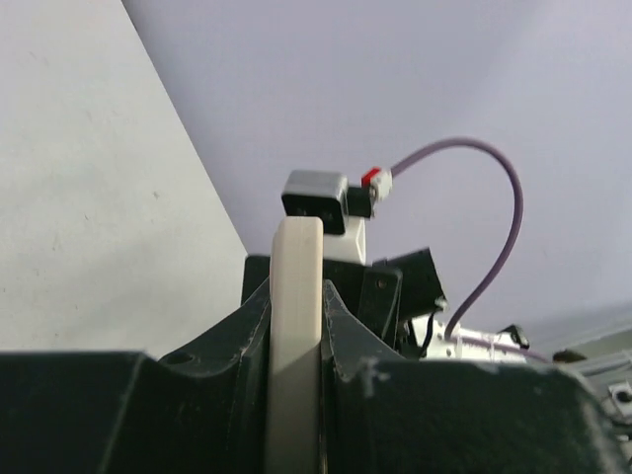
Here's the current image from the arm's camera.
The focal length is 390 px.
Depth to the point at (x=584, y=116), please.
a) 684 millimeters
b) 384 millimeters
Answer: a) 684 millimeters
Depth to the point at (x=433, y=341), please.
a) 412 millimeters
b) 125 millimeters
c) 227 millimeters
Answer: a) 412 millimeters
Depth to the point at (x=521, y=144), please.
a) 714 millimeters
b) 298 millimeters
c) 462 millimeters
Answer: a) 714 millimeters
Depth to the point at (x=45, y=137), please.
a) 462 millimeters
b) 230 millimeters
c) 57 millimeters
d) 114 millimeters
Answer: a) 462 millimeters
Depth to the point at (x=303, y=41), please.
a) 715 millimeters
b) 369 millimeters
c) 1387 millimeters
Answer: a) 715 millimeters
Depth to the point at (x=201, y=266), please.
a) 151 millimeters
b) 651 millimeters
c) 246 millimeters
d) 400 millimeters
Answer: b) 651 millimeters
